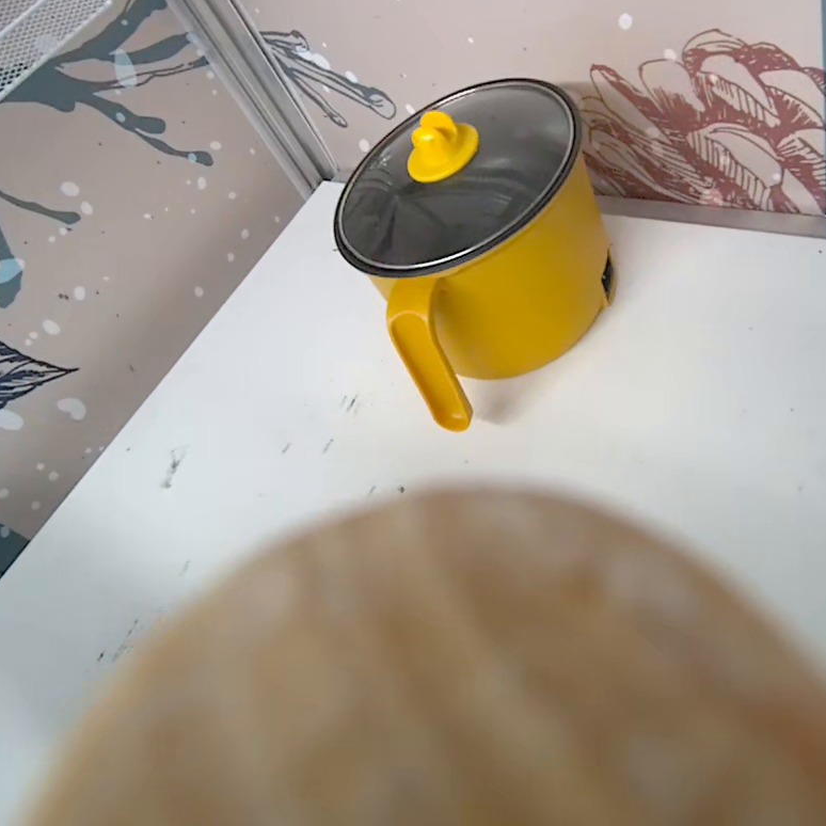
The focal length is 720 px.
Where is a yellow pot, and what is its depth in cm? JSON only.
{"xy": [466, 210], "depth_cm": 42.8}
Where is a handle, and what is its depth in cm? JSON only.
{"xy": [410, 326], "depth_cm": 41.8}
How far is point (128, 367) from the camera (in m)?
0.73
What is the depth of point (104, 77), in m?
0.66
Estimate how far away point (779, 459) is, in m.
0.40
